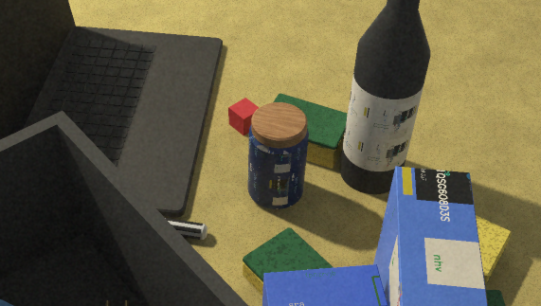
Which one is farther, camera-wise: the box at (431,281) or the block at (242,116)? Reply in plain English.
The block is farther.
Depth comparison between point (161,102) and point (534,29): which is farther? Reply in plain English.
Point (534,29), by depth.
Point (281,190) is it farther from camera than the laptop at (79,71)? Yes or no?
No
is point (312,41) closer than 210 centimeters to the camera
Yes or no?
Yes
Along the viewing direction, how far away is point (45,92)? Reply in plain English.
96.9 centimeters.
